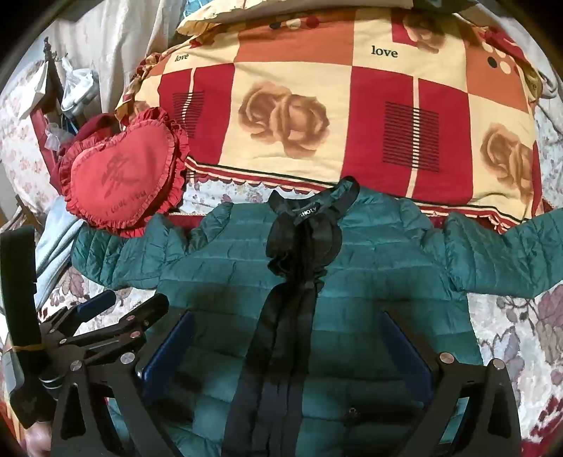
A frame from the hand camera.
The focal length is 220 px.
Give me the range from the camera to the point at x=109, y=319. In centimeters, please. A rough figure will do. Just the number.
32

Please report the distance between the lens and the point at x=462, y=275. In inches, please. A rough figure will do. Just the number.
8

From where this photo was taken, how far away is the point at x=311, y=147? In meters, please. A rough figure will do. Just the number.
0.39

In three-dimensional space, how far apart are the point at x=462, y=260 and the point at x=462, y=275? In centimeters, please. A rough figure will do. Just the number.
2

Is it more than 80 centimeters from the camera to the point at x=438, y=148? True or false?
False

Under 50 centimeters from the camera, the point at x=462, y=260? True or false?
True

